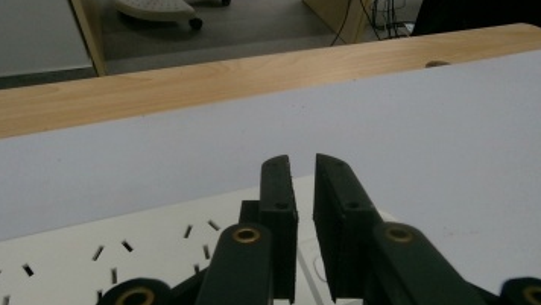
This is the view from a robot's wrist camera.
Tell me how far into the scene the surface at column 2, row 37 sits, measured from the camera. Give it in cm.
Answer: 105.9
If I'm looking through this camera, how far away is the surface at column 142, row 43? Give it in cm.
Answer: 146.3
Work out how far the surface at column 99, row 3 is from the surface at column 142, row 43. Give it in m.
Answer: 0.474
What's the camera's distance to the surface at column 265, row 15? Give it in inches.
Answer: 68.3
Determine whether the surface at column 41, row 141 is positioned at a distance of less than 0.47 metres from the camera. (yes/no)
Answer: Yes
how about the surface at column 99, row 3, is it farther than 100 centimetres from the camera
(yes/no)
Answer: Yes
